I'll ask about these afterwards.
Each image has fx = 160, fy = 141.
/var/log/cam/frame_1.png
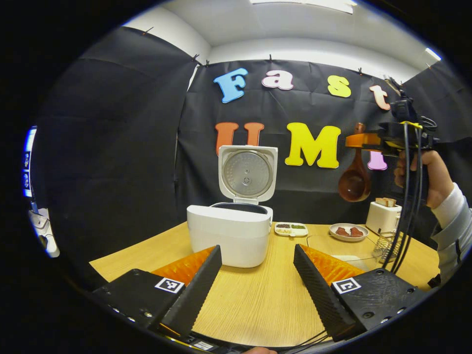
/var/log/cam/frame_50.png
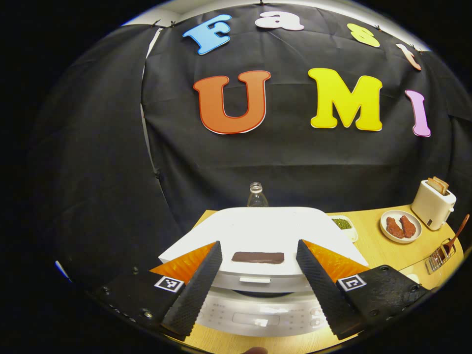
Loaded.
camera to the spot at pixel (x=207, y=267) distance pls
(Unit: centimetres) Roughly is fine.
Approximately 10 centimetres
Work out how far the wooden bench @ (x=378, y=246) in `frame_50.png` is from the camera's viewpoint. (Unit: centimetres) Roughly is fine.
Approximately 29 centimetres
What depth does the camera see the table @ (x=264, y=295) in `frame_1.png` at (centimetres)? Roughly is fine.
Approximately 26 centimetres
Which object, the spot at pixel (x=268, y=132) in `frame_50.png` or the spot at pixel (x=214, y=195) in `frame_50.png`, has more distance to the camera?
The spot at pixel (x=214, y=195) in `frame_50.png`
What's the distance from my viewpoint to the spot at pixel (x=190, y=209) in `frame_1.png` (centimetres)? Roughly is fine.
Approximately 41 centimetres
